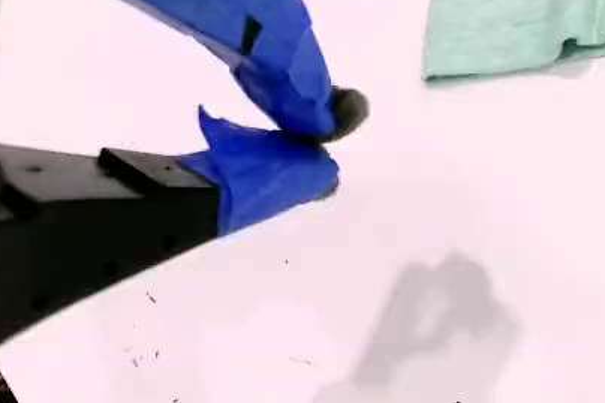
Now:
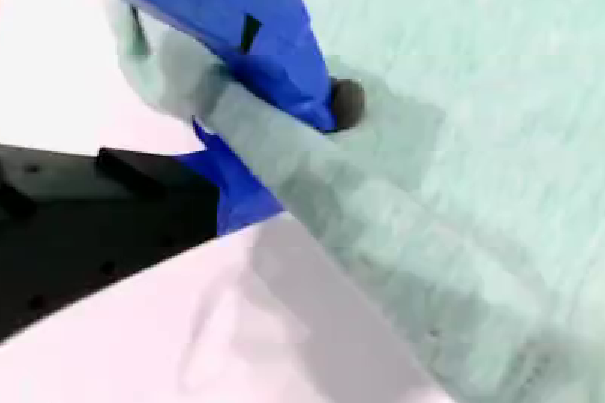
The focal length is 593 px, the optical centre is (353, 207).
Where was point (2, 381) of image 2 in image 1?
[362, 353]
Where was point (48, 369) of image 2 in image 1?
[458, 366]
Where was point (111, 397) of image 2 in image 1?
out of view
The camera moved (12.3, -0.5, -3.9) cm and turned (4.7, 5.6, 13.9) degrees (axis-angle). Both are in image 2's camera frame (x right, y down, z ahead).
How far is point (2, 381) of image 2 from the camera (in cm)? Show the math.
Same point in image 1: (362, 353)
Lens distortion: small
Corrected for the turn = (362, 353) rotated by (-4.7, -5.6, -13.9) degrees = (346, 406)
Shift in x = 346 - 2 = 344 px
Pixels from centre = 346 - 353 = -7 px
Depth = (focal length * move right - pixels from centre * move ahead) / shift = (593 * 12.3 - (-7) * (-3.9)) / 344 = (7293.9 - 27.3) / 344 = 7266.6 / 344 = 21.1 cm
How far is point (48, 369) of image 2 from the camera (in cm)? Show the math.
Same point in image 1: (458, 366)
Lens distortion: small
Corrected for the turn = (458, 366) rotated by (-4.7, -5.6, -13.9) degrees = (442, 393)
Shift in x = 442 - 48 = 394 px
Pixels from centre = 442 - 353 = 89 px
Depth = (focal length * move right - pixels from centre * move ahead) / shift = (593 * 12.3 - 89 * (-3.9)) / 394 = (7293.9 - (-347.1)) / 394 = 7641 / 394 = 19.4 cm
